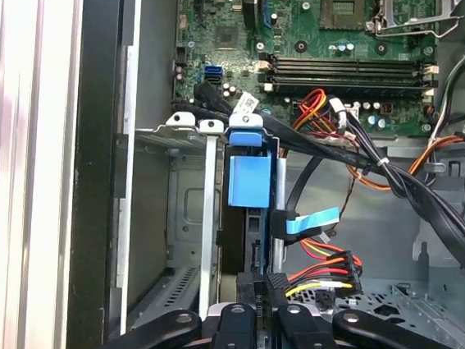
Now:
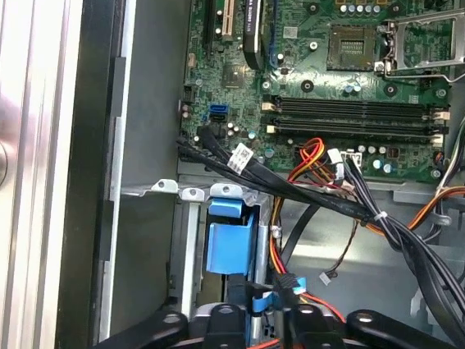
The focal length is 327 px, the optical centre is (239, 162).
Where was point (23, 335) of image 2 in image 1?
[6, 322]
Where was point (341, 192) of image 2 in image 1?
[343, 143]
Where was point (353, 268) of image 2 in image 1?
[351, 225]
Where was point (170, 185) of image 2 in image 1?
[187, 117]
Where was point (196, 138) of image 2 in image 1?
[191, 100]
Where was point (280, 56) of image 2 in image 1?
[273, 16]
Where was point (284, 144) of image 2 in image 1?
[280, 105]
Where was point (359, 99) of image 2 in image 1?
[351, 59]
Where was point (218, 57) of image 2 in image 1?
[210, 18]
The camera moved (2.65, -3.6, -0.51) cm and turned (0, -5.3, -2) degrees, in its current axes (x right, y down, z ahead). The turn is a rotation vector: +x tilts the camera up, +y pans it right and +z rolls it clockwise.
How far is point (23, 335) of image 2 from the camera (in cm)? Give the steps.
Same point in image 1: (6, 322)
Lens distortion: small
With the camera's turn undone = (6, 322) rotated by (0, 5.3, 2) degrees = (44, 305)
Parallax in y = 305 - 335 = -30 px
Pixels from centre = 305 - 162 = 143 px
Depth = (focal length · move down - pixels from centre · move ahead) / parallax = (327 · (-3.6) - 143 · (-0.51)) / (-30) = (-1177.2 - (-72.93)) / (-30) = -1104.27 / (-30) = 36.8 cm
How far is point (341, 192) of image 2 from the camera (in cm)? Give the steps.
Same point in image 1: (343, 143)
Lens distortion: small
With the camera's turn undone = (343, 143) rotated by (0, 5.3, 2) degrees = (378, 147)
Parallax in y = 147 - 192 = -45 px
Pixels from centre = 147 - 162 = -15 px
Depth = (focal length · move down - pixels from centre · move ahead) / parallax = (327 · (-3.6) - (-15) · (-0.51)) / (-45) = (-1177.2 - 7.65) / (-45) = -1184.85 / (-45) = 26.3 cm
